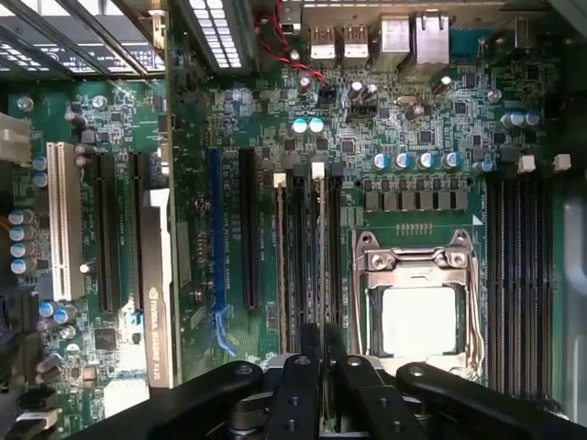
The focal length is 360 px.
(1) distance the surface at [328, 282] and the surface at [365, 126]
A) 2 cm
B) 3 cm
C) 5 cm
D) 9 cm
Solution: D)
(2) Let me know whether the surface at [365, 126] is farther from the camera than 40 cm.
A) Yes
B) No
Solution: B)
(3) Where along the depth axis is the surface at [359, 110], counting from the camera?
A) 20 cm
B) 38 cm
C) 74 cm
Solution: A)
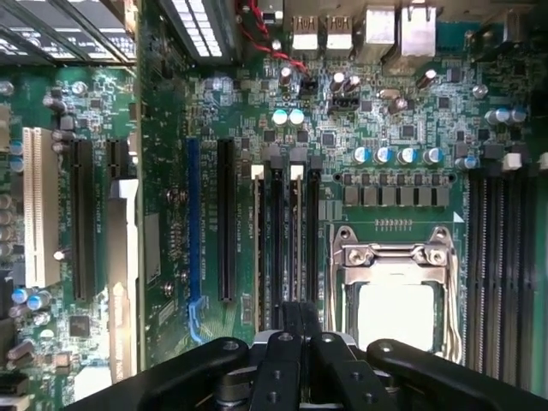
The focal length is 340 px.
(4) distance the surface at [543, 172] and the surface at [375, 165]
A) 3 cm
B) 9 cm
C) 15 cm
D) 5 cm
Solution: B)
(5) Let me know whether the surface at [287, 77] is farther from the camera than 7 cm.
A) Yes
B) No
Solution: A)
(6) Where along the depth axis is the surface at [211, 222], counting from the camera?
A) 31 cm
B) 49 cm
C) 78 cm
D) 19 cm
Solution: D)
